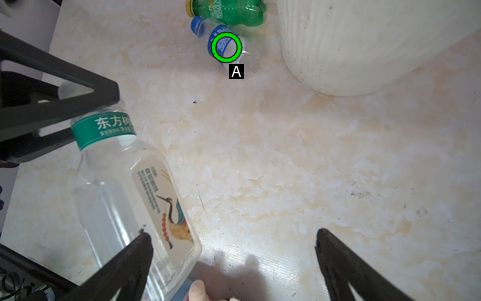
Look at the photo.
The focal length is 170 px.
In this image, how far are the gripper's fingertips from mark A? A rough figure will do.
Roughly 28 cm.
